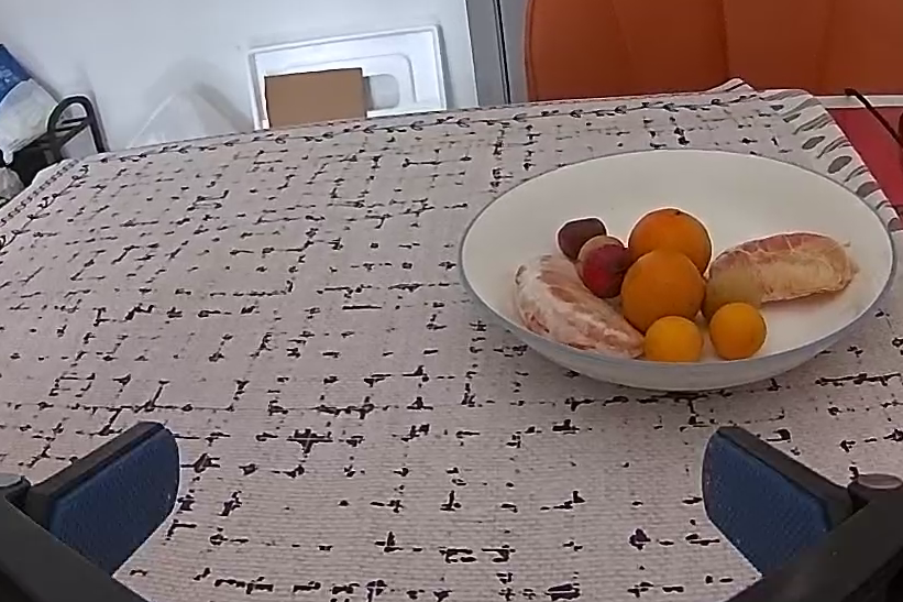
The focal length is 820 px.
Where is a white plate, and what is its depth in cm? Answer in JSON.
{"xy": [745, 199], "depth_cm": 43.2}
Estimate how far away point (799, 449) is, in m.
0.291
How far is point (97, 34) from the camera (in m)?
1.981
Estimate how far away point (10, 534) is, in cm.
7.3
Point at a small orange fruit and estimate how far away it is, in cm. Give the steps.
Pixel: (660, 284)
Opposite edges: (621, 299), (700, 275)
Size in the image = sqrt((700 - 621)^2 + (299 - 275)^2) = 83 px
True size ≈ 3.7 cm
Distance from the camera = focal length * true size / size in the image = 820 * 3.7 / 83 = 36.6 cm
